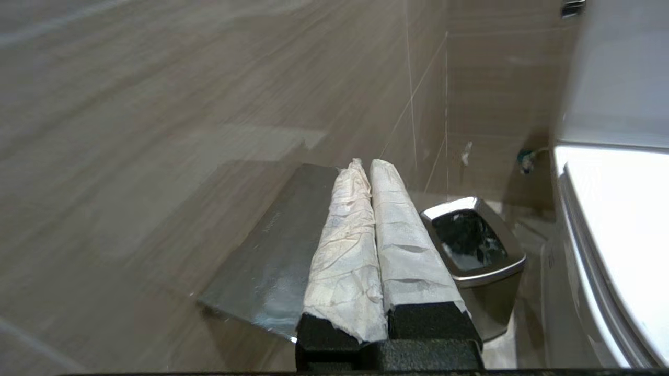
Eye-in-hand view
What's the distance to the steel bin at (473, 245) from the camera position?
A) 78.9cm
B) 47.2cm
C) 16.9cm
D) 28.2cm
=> A
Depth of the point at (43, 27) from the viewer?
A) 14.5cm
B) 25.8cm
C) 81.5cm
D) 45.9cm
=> A
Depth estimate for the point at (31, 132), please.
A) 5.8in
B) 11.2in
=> A
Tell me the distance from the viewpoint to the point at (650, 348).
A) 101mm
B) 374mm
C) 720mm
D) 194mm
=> B
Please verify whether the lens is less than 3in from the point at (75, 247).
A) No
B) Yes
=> A
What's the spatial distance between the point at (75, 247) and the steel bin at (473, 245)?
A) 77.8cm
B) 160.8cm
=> A
